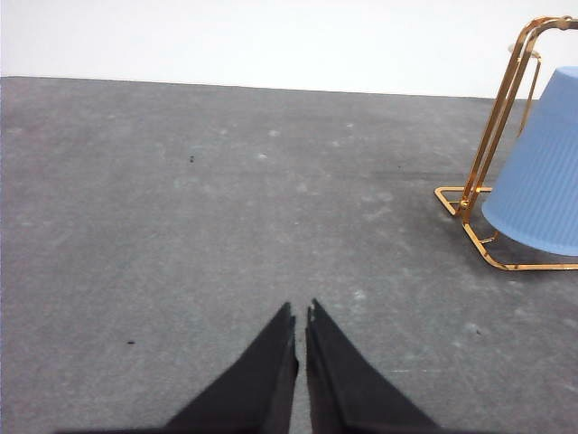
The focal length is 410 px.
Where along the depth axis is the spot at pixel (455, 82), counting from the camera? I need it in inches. 28.1
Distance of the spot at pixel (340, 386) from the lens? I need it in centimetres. 8.1
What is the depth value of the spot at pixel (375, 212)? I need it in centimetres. 39.0
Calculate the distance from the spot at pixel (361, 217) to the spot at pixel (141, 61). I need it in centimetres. 47.5
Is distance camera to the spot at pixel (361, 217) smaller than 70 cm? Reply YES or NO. YES
